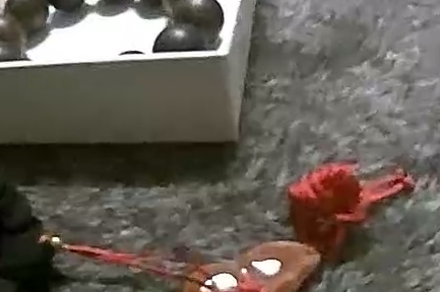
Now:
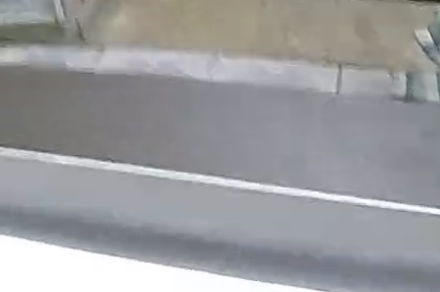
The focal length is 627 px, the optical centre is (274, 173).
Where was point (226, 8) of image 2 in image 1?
out of view
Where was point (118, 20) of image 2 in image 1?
out of view
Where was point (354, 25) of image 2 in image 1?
out of view
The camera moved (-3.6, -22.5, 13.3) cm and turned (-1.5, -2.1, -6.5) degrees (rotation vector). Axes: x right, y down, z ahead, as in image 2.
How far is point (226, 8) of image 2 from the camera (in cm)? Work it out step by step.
Match in image 1: out of view, so can't triangulate
Depth by eye ~ 168.7 cm
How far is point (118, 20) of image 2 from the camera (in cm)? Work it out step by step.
Match in image 1: out of view, so can't triangulate
Depth by eye ~ 165.1 cm
